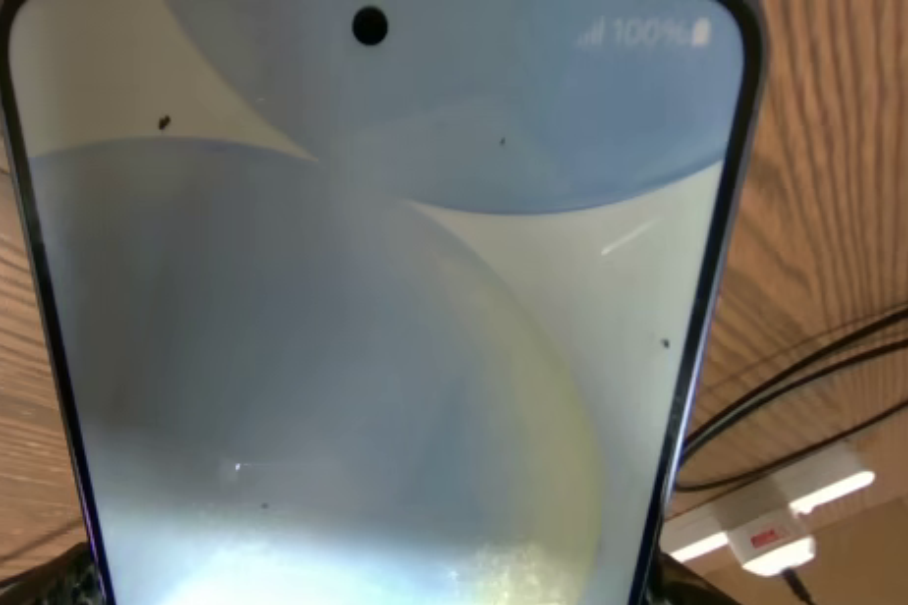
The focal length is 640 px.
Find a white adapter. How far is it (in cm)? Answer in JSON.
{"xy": [749, 521], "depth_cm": 45.6}
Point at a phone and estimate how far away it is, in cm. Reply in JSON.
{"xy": [378, 205], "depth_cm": 6.7}
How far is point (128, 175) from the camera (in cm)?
6.5
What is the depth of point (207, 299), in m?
0.070
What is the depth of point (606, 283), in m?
0.068
